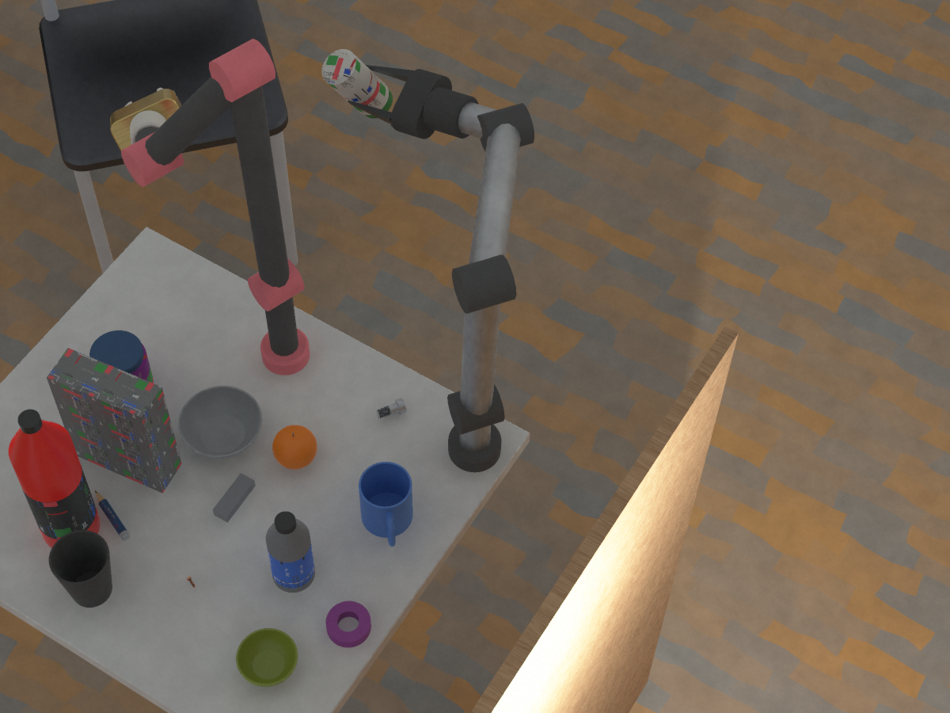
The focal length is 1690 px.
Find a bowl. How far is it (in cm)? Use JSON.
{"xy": [220, 421], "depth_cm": 264.2}
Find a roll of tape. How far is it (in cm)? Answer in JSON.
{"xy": [352, 635], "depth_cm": 243.0}
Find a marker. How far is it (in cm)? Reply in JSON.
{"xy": [112, 517], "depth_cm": 253.5}
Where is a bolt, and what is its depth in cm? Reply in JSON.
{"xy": [392, 409], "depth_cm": 264.2}
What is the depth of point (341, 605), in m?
2.46
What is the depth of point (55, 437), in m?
2.32
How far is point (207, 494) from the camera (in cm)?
257.5
